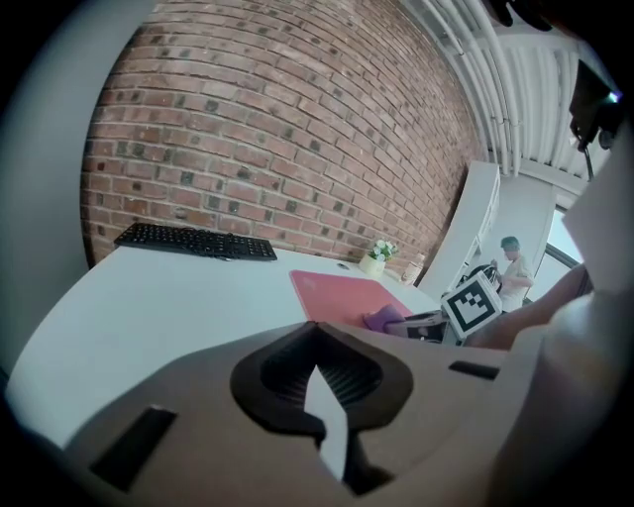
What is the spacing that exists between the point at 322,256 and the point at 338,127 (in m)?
0.532

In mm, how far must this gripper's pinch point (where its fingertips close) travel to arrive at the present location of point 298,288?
263

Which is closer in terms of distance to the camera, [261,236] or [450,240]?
[261,236]

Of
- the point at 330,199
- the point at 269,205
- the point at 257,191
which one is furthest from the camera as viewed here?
the point at 330,199

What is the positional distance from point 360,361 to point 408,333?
8.38 inches

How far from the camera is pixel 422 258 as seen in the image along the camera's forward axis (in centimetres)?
66.4

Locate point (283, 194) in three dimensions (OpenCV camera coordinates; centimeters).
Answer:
(-11.3, -20.0, 50.1)

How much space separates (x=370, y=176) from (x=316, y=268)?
47.4cm

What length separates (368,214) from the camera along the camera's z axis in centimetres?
69.4

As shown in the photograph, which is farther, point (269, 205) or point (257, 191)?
point (269, 205)

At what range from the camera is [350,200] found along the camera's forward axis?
0.620 metres

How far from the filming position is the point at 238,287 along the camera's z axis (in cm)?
28.8

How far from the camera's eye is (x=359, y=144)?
51.8 cm

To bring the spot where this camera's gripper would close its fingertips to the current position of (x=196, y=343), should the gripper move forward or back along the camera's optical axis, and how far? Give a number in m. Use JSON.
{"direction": "forward", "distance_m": 0.040}

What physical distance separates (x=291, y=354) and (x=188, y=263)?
344 mm

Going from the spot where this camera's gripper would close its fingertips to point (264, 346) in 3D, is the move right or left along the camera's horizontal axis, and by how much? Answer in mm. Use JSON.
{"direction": "left", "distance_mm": 36}

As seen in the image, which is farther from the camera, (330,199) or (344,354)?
(330,199)

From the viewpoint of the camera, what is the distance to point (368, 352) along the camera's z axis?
6.4 centimetres

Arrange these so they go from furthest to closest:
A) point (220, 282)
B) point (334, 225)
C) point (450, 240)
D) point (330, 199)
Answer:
point (450, 240)
point (334, 225)
point (330, 199)
point (220, 282)

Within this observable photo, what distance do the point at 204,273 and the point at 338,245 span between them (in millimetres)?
551

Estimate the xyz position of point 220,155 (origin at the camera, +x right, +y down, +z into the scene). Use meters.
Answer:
(-0.290, -0.291, 0.364)

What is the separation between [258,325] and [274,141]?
514mm

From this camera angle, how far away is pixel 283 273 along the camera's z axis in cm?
41.1

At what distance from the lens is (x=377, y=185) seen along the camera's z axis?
0.643m

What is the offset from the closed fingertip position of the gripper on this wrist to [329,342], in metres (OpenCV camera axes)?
(0.001, 0.005, -0.023)

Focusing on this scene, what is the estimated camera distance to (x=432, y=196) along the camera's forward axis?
867 millimetres

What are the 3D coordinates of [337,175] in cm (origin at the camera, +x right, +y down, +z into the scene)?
(8.4, -29.6, 54.6)
